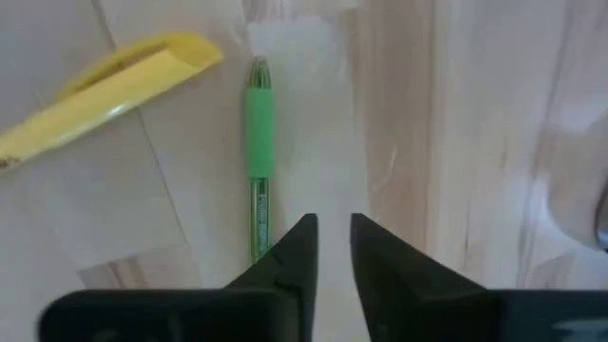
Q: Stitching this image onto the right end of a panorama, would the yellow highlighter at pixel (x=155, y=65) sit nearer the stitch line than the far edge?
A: yes
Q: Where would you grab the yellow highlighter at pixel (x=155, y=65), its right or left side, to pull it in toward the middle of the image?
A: right
